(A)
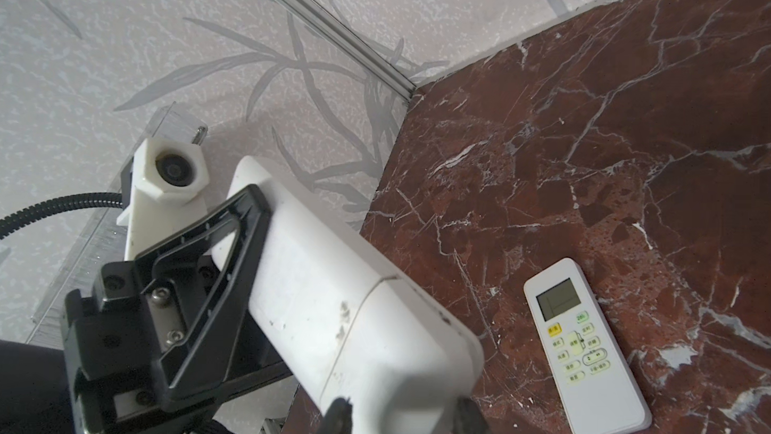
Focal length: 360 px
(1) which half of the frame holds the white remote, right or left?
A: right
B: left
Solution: A
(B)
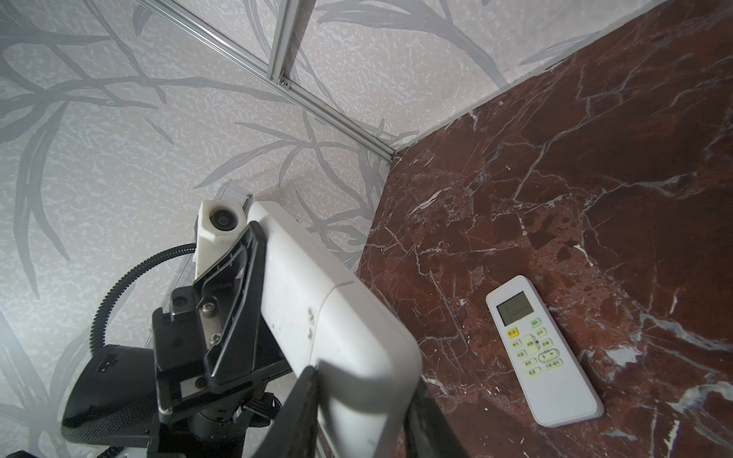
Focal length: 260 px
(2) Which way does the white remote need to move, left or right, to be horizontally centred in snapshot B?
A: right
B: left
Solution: B
